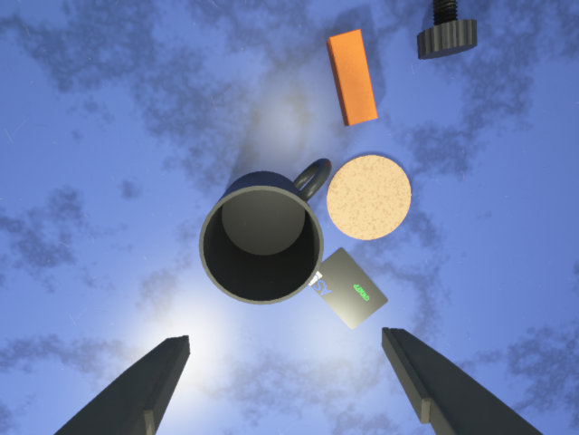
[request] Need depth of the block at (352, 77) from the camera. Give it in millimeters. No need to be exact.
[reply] 305 mm
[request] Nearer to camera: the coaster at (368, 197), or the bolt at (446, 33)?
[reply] the bolt
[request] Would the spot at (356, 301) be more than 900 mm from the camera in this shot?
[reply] no
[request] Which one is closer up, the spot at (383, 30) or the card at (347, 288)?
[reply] the spot at (383, 30)
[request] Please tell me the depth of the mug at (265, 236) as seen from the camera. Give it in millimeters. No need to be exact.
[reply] 353 mm
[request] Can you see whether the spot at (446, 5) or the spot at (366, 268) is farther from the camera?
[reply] the spot at (366, 268)
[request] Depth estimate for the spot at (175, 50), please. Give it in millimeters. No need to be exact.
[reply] 311 mm
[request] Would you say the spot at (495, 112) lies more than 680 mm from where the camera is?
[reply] no
